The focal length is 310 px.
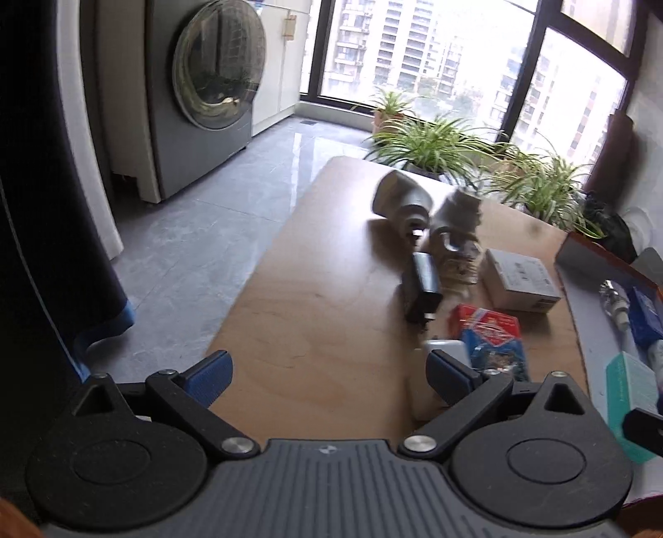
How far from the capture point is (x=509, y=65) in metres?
1.194

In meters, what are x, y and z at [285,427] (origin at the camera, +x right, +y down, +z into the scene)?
(-0.026, 0.083, 0.163)

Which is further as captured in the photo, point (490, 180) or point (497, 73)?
point (497, 73)

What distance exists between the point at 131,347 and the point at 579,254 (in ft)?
2.661

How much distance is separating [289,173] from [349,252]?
38.58 inches

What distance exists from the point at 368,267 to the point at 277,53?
4.675ft

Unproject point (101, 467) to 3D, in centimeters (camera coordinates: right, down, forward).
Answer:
(-4.7, 3.8, 4.2)

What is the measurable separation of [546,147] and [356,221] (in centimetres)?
183.7

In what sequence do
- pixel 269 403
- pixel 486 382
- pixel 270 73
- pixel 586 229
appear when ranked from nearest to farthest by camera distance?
pixel 486 382, pixel 269 403, pixel 586 229, pixel 270 73

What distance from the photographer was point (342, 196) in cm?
34.8

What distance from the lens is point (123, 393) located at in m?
0.078

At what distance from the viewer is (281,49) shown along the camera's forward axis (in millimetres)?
1171

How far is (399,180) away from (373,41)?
1684 millimetres

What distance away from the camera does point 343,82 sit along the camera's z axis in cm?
158.4

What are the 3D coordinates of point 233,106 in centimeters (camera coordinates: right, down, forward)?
(-33.8, -62.2, 92.2)

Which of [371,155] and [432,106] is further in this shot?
[432,106]

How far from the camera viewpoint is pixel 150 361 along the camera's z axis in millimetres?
542

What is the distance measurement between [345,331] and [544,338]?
193 millimetres

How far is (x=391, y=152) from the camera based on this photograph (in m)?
1.143

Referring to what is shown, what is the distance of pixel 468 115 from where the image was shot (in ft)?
4.904

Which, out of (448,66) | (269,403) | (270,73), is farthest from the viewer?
(448,66)

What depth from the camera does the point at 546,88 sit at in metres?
1.181

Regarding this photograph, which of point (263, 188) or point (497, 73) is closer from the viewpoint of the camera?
point (263, 188)
